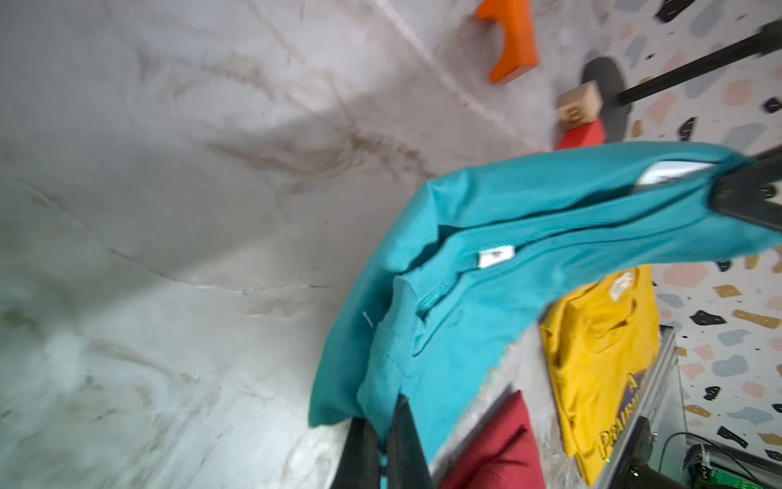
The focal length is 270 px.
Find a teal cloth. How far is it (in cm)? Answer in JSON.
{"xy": [555, 204], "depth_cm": 13.4}
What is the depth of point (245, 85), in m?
0.14
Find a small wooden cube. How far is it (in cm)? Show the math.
Pixel: (579, 104)
Opposite edges: (573, 89), (588, 123)
Size in the image = √((588 − 573)² + (123 − 89)²) = 37 px
True size ≈ 3.8 cm
Depth = focal length × true size ÷ size in the image = 270 × 3.8 ÷ 37 = 27.7 cm
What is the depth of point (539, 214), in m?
0.14
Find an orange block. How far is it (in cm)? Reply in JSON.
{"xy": [509, 70], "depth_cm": 22.6}
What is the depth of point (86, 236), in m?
0.11
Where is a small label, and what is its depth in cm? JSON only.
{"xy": [495, 255], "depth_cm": 14.9}
